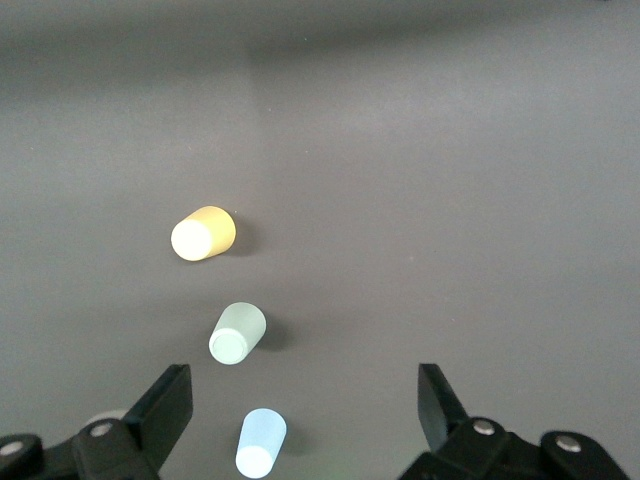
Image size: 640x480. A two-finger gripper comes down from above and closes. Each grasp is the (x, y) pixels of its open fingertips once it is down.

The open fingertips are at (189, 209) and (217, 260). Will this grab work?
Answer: Yes

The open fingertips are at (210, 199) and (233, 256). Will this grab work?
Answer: No

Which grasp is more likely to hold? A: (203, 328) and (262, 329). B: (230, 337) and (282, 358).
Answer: A

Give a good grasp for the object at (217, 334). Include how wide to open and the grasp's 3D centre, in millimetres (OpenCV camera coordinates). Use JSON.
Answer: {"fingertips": [[210, 322], [258, 349]], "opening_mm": 82, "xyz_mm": [-129, 139, 567]}

